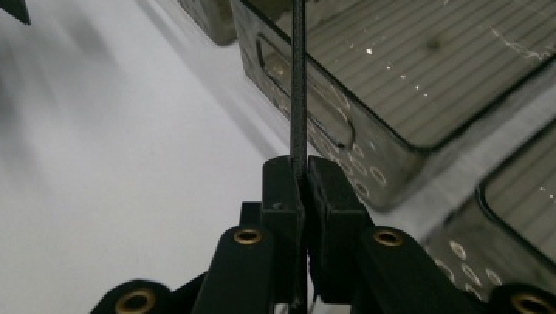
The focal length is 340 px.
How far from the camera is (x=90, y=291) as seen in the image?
18.9cm

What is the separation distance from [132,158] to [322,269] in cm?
19.2

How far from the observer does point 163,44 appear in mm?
283

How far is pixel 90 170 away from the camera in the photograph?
0.23 metres

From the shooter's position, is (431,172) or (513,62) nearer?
(431,172)

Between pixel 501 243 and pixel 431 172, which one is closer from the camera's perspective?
pixel 501 243

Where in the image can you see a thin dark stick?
[298,65]

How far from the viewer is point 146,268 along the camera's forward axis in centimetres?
19.3

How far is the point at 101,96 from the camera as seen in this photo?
0.26m

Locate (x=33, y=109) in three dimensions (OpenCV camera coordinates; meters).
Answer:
(-0.195, -0.038, 0.259)

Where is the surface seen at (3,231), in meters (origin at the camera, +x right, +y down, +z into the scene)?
(-0.178, 0.048, 0.210)

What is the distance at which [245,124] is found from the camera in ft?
0.78

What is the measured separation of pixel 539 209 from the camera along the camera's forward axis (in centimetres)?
19.7

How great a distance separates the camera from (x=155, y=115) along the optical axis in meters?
0.25

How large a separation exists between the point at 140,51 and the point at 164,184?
13.2 centimetres

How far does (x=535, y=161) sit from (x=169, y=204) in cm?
22.8

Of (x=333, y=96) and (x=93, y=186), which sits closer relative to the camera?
(x=333, y=96)

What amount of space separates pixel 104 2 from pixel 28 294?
264 millimetres
